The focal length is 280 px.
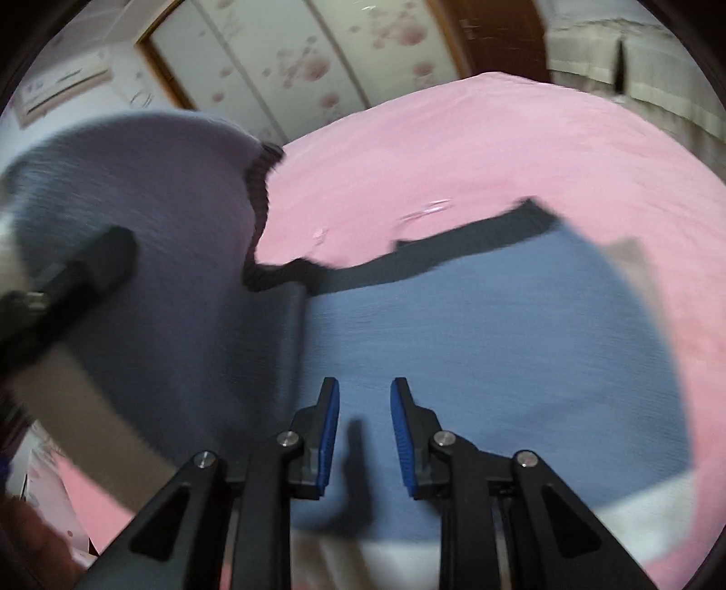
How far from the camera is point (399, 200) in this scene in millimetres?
305

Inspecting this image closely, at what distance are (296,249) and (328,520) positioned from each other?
0.301 metres

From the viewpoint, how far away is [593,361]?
0.331 ft

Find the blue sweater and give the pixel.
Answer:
(477,327)

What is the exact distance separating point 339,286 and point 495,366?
13.3 centimetres

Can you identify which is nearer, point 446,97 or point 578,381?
point 578,381

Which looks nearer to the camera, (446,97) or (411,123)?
(411,123)

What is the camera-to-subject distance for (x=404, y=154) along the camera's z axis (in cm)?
41.0

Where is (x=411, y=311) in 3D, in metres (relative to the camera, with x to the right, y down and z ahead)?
(0.030, -0.001, 0.174)

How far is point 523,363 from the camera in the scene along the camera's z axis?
122 millimetres

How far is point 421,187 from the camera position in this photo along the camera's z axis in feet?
1.002

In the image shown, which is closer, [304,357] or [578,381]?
[578,381]

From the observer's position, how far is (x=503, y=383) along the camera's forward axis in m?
0.121

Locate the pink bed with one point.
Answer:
(477,150)

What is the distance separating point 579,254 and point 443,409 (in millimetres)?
131

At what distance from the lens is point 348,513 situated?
110 mm

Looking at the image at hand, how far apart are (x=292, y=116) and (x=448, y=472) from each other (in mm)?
2314

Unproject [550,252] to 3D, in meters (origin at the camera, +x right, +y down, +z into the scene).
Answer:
(0.124, -0.040, 0.152)

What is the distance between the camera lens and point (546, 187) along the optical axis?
0.210 metres
